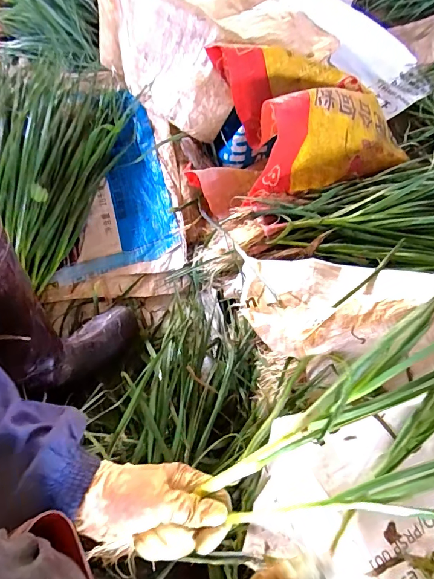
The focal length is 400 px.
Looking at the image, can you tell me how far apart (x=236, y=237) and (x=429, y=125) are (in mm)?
611

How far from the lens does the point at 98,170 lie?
0.859m

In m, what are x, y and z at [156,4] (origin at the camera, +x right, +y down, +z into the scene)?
(-0.124, -0.586, 0.812)

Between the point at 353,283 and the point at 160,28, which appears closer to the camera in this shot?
the point at 353,283

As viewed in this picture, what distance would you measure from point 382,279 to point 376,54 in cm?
81.5

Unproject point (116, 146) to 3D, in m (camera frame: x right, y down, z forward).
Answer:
(-0.219, -0.313, 0.864)

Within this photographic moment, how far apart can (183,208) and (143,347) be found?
0.279 m

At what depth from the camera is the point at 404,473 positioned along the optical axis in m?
0.369

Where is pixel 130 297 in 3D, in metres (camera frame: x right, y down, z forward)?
(-0.173, 0.016, 0.787)

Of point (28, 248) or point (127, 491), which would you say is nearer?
point (127, 491)

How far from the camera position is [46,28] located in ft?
3.444

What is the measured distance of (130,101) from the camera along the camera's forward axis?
91.0cm

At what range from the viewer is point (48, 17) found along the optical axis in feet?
3.432

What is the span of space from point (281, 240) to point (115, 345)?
0.342 m

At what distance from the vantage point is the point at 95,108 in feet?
2.944

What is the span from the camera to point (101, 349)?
27.17 inches

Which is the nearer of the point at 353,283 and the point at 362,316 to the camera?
the point at 362,316

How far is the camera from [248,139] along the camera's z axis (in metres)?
0.815

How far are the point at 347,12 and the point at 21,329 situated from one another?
113.9 centimetres

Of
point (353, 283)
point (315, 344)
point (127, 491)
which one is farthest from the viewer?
point (353, 283)

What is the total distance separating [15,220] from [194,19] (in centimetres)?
54.3

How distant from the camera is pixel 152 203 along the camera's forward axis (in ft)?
2.728

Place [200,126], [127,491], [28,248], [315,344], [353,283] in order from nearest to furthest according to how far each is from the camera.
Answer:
[127,491] < [315,344] < [353,283] < [28,248] < [200,126]
